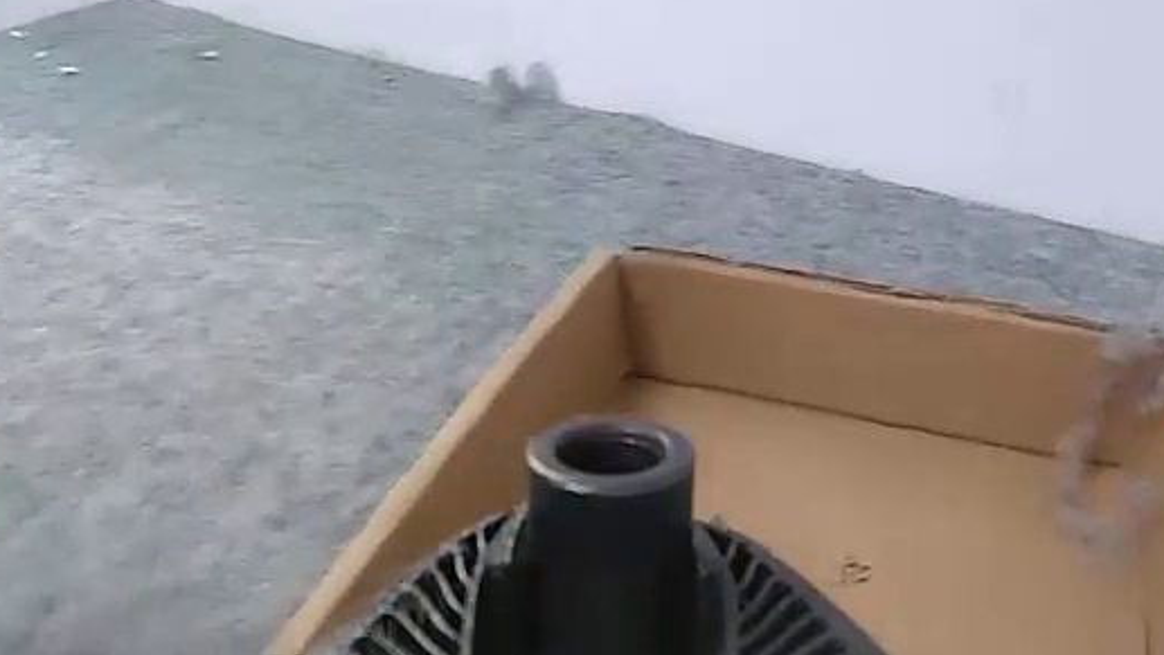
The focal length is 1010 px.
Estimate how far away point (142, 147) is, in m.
0.464
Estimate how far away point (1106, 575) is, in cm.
26.1
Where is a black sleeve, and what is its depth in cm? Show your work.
Position in the image: (606, 613)
Opposite edges: (530, 589), (699, 589)
Size in pixels = 699 − 530 = 169 px
Real size ≈ 1.9 cm
Depth = focal length × real size / size in pixels = 1010 × 1.9 / 169 = 11.4 cm
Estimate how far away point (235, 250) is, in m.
0.389
